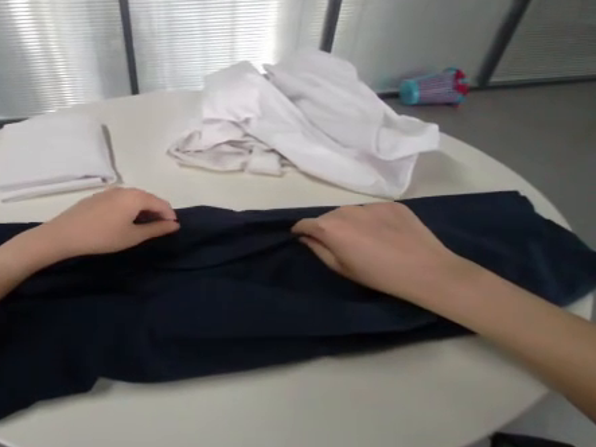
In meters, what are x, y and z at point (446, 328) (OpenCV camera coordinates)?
(0.098, 0.095, 0.374)

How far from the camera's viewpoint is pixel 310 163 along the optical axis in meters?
0.555

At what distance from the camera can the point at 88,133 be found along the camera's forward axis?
1.875 feet

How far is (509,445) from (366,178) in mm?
362

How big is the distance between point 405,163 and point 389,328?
276mm

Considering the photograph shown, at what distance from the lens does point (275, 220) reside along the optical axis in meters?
0.481

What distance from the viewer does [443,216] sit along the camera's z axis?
51.1cm

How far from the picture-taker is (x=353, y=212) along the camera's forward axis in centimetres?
34.9

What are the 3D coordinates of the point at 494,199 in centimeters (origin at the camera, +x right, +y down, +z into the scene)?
(20.9, -4.2, 56.2)

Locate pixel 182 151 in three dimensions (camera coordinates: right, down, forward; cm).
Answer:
(-15.6, -12.9, 56.5)

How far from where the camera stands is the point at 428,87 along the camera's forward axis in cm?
261.6

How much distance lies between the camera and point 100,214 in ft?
1.055

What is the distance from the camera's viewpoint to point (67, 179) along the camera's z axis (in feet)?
1.587

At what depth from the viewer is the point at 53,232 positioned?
0.985ft
